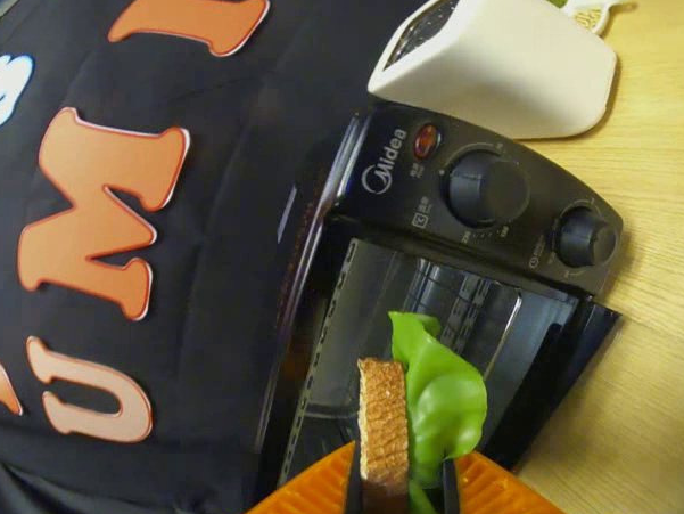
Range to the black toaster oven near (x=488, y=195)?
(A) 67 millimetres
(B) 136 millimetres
(B) 136 millimetres
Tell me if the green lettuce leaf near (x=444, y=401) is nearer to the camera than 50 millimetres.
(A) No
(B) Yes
(A) No
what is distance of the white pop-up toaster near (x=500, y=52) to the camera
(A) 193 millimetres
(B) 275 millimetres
(A) 193 millimetres
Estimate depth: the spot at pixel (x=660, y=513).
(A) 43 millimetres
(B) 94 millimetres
(B) 94 millimetres
